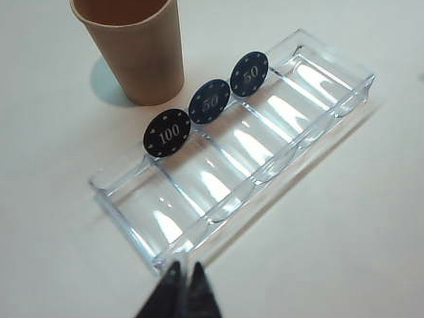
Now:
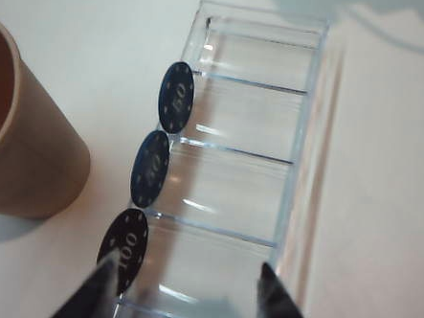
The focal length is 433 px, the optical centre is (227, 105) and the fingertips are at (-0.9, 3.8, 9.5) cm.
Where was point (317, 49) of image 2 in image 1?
[354, 89]
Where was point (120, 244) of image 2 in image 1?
[168, 124]
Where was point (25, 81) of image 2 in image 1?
[172, 5]
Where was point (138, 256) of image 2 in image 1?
[174, 145]
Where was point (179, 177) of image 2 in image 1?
[225, 122]
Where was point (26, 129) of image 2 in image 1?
[158, 29]
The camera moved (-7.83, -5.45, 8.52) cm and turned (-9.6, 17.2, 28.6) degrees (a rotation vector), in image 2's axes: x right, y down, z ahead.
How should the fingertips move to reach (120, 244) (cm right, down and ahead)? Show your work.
Match in image 1: (168, 124)
Lens distortion: small
With the camera's turn undone = (168, 124) rotated by (9.6, -17.2, -28.6) degrees = (31, 115)
Disparity in y = 115 - 244 = -129 px
Pixels from centre = 115 - 105 = 10 px
Depth = (focal length * move down - pixels from centre * move ahead) / disparity = (433 * (-5.45) - 10 * 8.52) / (-129) = (-2359.85 - 85.2) / (-129) = -2445.05 / (-129) = 19.0 cm
Right of the camera = (x - centre x) * depth / focal length = (120 - 227) * 19.0 / 433 = -4.7 cm
Down from the camera = (y - centre y) * depth / focal length = (244 - 105) * 19.0 / 433 = 6.1 cm
Offset = (right, down, depth) - fingertips = (-4.7, 6.1, 19.0) - (-0.9, 3.8, 9.5) = (-3.8, 2.3, 9.5) cm
Between the fingers? no
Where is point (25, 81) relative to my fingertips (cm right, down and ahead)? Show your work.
Match in image 1: (172, 5)
Lens distortion: small
With the camera's turn undone = (172, 5) rotated by (9.6, -17.2, -28.6) degrees = (-41, -7)
Disparity in y = -7 - 81 = -88 px
Pixels from centre = -7 - 105 = -112 px
Depth = (focal length * move down - pixels from centre * move ahead) / disparity = (433 * (-5.45) - (-112) * 8.52) / (-88) = (-2359.85 - (-954.24)) / (-88) = -1405.61 / (-88) = 16.0 cm
Right of the camera = (x - centre x) * depth / focal length = (25 - 227) * 16.0 / 433 = -7.5 cm
Down from the camera = (y - centre y) * depth / focal length = (81 - 105) * 16.0 / 433 = -0.9 cm
Offset = (right, down, depth) - fingertips = (-7.5, -0.9, 16.0) - (-0.9, 3.8, 9.5) = (-6.6, -4.7, 6.5) cm
Between the fingers? no
